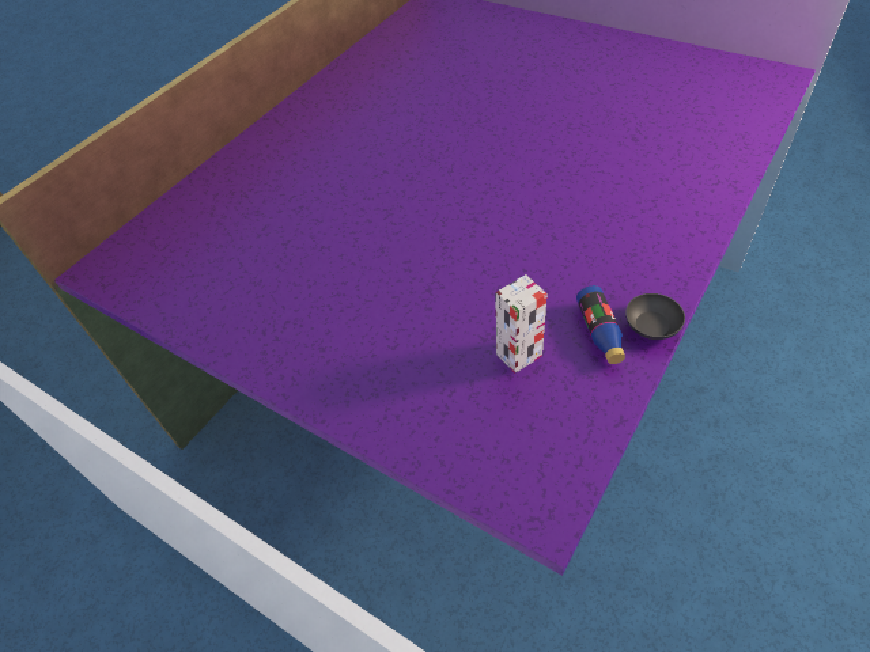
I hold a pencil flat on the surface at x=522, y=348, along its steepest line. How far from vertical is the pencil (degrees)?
0°
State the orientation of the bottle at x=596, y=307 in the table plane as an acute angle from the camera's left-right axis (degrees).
81°
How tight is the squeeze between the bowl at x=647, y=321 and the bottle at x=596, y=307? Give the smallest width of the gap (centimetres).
2 cm
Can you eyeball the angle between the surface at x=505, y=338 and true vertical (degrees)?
0°
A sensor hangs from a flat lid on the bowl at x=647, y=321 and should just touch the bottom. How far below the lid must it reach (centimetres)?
3 cm
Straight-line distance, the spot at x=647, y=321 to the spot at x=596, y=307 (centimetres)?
11 cm
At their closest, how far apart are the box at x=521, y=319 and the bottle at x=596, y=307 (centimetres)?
9 cm
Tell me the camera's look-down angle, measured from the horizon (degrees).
51°
